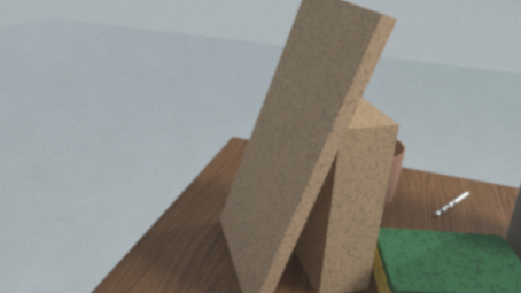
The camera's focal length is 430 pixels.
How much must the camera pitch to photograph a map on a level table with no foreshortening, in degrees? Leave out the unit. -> 63
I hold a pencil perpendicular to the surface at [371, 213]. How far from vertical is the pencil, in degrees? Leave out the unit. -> 90
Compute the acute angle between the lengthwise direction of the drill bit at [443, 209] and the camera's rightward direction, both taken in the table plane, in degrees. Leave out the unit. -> 40
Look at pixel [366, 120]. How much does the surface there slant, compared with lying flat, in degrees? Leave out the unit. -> 0
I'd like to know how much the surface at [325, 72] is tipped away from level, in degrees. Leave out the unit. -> 72
